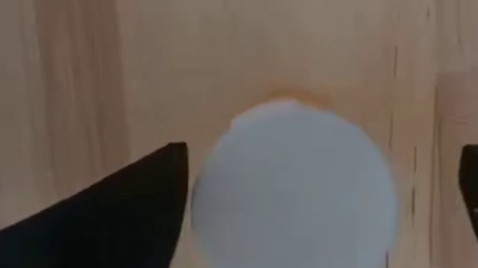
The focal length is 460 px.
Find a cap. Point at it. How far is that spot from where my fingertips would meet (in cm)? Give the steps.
Where the fingertips would meet: pixel (334, 169), depth ≈ 11.0 cm
Cap: pixel (293, 205), depth ≈ 9.4 cm
Ahead = object depth - fingertip depth = 9.4 - 11.0 = -1.6 cm
Right of the fingertips ≈ -1.0 cm
Down from the fingertips ≈ 0.5 cm
Total distance = sqrt(ahead^2 + right^2 + down^2) = sqrt((-1.6)^2 + (-1.0)^2 + 0.5^2) = 2.0 cm
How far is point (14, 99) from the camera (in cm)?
15.7
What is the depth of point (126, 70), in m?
0.16
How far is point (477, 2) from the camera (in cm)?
15.9
